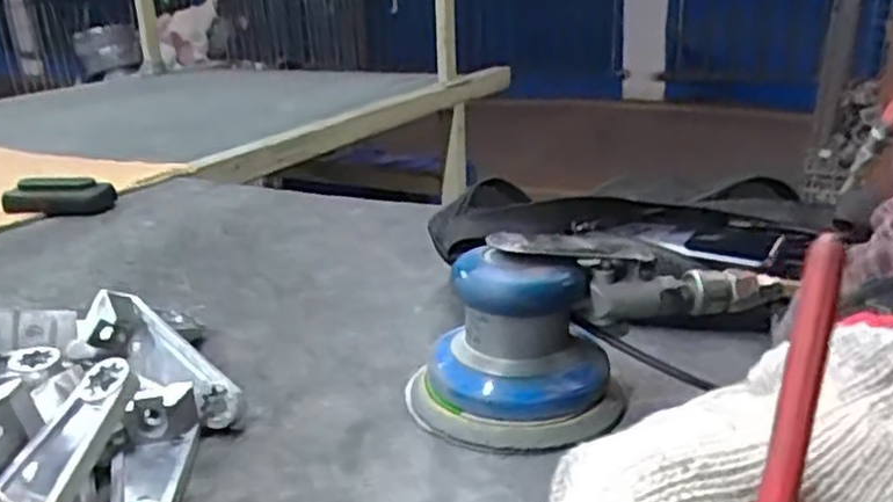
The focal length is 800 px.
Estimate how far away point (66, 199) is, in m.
0.814
